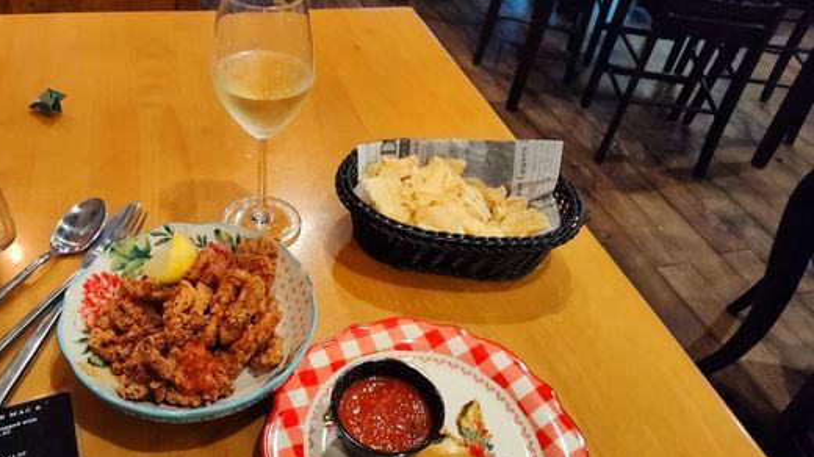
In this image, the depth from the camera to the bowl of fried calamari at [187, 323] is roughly 0.58 meters.
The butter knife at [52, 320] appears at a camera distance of 0.62 meters.
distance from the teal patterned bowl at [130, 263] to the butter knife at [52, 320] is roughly 0.07 meters
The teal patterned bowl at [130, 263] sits 0.63 meters from the camera.
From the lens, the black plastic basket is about 0.67 meters away.
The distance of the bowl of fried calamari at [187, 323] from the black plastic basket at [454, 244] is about 0.23 meters.
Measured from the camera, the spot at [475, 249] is 0.67 meters away.
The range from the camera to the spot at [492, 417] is 0.59 meters.
